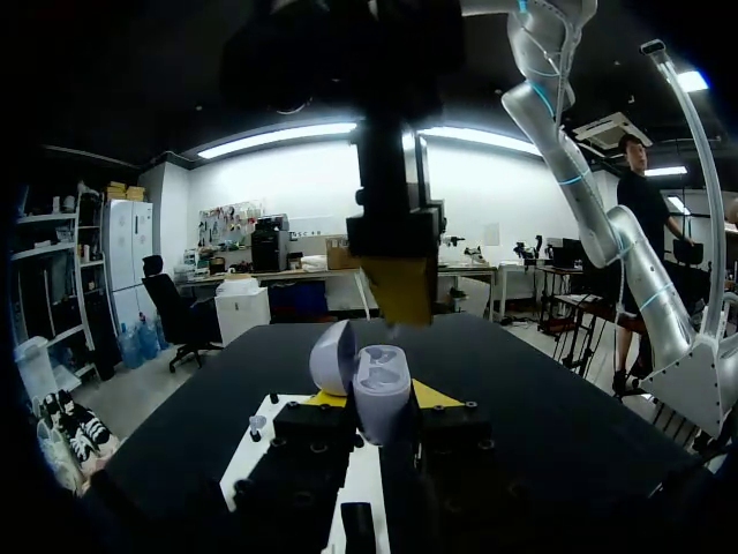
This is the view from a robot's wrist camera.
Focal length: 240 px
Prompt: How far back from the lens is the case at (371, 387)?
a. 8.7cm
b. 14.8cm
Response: a

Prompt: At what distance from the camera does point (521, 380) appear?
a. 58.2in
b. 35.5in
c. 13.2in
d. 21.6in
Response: c

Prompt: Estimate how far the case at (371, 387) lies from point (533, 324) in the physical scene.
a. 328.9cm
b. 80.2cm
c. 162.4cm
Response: a

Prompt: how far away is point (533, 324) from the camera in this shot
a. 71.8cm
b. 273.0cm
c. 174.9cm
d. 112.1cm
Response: b

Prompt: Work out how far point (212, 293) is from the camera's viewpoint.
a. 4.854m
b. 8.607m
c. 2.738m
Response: c

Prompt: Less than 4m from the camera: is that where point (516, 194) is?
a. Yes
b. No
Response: a

